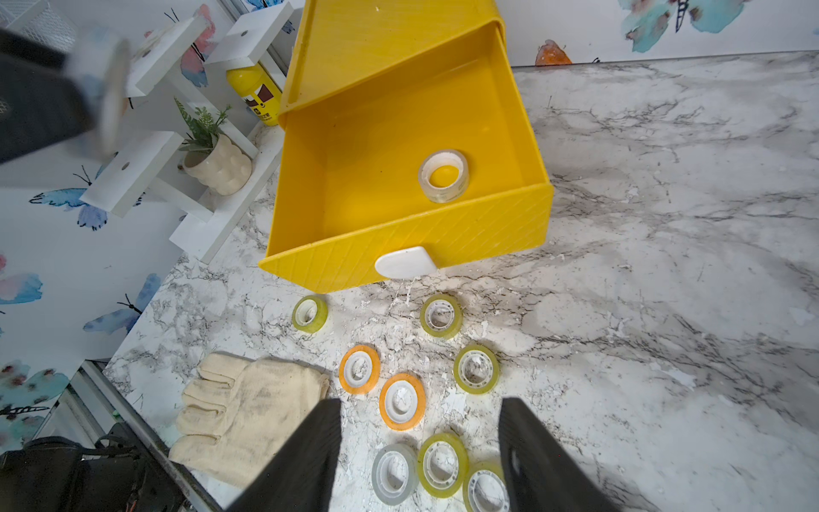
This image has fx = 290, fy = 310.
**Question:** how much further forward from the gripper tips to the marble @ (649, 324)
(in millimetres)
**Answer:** Approx. 160 millimetres

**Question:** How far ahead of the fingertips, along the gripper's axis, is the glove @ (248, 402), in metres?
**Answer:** Approx. 0.195 metres

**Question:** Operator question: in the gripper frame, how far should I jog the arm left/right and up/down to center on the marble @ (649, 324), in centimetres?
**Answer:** Right by 23.0 centimetres and down by 9.3 centimetres

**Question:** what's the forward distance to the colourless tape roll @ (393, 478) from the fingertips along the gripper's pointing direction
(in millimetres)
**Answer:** Approx. 107 millimetres

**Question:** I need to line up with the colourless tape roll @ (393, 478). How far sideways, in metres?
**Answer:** Left by 0.020 metres

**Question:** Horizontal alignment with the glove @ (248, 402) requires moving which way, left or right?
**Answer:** Left

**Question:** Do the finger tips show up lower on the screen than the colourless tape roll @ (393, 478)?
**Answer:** No

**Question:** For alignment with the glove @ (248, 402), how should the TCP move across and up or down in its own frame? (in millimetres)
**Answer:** Left by 219 millimetres and down by 248 millimetres

